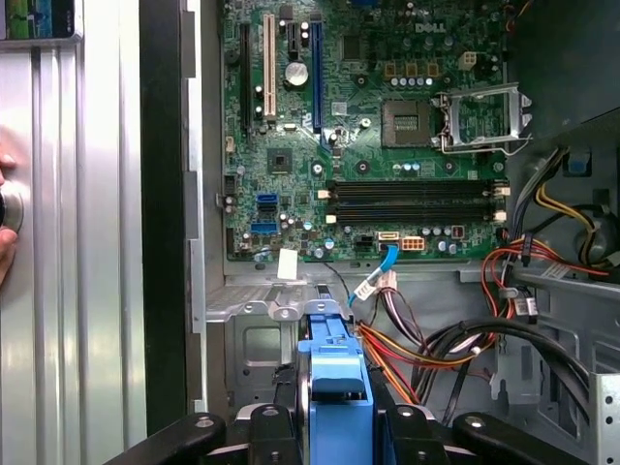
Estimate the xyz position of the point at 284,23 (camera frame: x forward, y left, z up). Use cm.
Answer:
(32.4, 2.2, 18.2)

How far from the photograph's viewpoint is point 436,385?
34.1 centimetres

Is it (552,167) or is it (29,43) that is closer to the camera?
(552,167)

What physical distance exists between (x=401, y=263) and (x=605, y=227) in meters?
0.18

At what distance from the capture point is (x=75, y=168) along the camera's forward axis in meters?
0.35

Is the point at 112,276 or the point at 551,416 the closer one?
the point at 551,416

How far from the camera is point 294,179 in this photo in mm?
329

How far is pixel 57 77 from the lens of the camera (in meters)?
0.35

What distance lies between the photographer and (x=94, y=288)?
1.139 feet

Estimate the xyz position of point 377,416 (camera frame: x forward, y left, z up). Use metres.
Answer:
(0.120, -0.021, -0.056)

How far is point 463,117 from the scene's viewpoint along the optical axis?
328mm

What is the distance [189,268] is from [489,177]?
10.58 inches

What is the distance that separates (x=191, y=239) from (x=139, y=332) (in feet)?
0.70

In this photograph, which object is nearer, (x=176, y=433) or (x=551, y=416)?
(x=176, y=433)

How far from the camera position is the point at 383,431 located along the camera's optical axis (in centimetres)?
11.5

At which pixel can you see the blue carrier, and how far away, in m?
(334,383), 0.124 m

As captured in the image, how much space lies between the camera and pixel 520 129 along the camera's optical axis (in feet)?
0.99

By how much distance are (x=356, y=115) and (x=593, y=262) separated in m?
0.24
